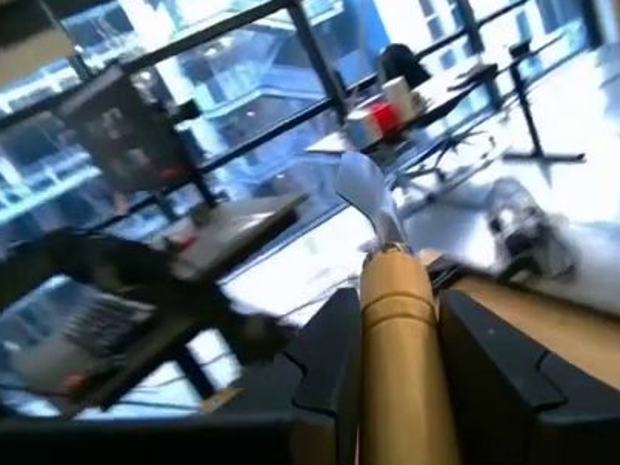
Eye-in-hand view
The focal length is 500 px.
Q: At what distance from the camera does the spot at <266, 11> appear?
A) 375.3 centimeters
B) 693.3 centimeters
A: A)
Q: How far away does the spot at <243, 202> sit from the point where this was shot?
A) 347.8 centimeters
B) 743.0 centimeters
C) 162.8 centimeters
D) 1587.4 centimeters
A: C)
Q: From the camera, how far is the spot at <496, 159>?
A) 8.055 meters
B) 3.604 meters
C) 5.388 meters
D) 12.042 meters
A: B)
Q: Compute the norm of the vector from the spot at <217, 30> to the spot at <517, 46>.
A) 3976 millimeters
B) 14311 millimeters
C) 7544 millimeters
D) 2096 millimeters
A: D)
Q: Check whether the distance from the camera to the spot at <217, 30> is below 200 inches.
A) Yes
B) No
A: A)
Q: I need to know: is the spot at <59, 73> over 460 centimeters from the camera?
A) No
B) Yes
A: A)
